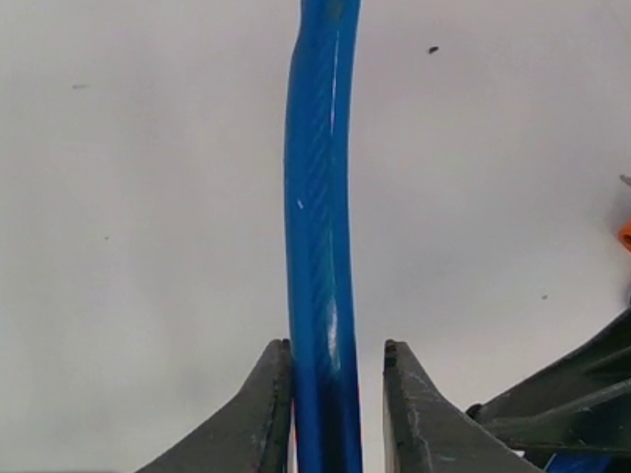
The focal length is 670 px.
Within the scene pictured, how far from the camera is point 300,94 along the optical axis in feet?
0.41

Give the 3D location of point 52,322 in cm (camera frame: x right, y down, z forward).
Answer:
(-13.6, 4.5, 35.2)

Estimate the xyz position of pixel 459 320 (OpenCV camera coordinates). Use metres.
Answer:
(0.084, 0.049, 0.386)

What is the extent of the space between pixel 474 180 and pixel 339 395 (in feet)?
1.16

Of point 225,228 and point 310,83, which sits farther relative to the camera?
point 225,228

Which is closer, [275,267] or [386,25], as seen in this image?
[275,267]

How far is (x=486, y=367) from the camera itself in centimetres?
37.2

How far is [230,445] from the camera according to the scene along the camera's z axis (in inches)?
3.47

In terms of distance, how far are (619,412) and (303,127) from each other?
95mm

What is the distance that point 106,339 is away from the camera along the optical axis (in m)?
0.35

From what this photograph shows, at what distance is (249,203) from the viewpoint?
40.8cm

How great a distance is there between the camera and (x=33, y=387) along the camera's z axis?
33.2cm

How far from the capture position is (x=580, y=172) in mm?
462

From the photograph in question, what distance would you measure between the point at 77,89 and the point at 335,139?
357mm

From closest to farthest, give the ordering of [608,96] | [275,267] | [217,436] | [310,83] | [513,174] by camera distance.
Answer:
[217,436] < [310,83] < [275,267] < [513,174] < [608,96]

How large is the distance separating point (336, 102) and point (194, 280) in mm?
267

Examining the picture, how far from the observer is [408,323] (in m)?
0.38

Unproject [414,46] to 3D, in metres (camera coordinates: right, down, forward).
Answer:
(0.074, -0.141, 0.504)

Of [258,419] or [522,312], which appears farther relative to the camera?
[522,312]

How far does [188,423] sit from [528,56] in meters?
0.37

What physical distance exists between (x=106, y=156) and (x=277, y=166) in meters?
0.10

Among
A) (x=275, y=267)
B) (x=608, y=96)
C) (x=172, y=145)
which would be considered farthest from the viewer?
(x=608, y=96)

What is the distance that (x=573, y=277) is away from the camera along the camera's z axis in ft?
1.36
